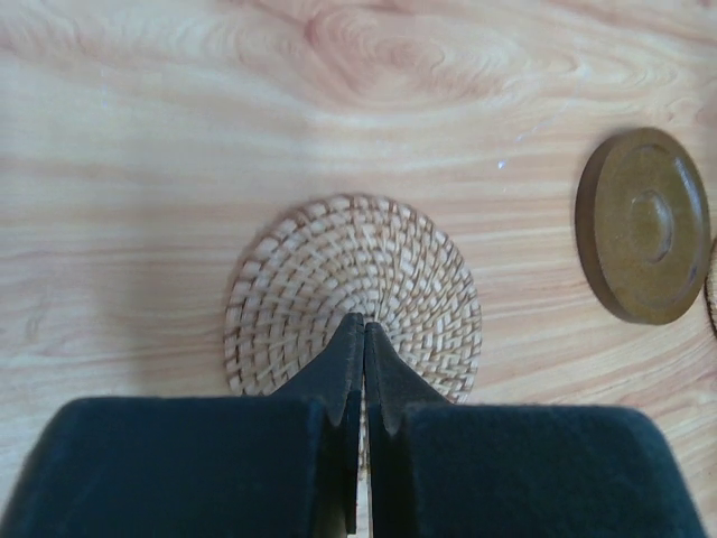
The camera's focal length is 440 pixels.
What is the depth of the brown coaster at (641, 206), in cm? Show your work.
Real size ≈ 10.6 cm
Edges: (643, 129), (643, 322)
Apparent size = 322 - 129 = 193 px
Distance from the camera = focal length * real size / apparent size = 440 * 10.6 / 193 = 24.2 cm
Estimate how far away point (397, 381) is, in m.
0.090
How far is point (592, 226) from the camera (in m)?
0.219
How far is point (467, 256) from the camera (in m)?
0.192
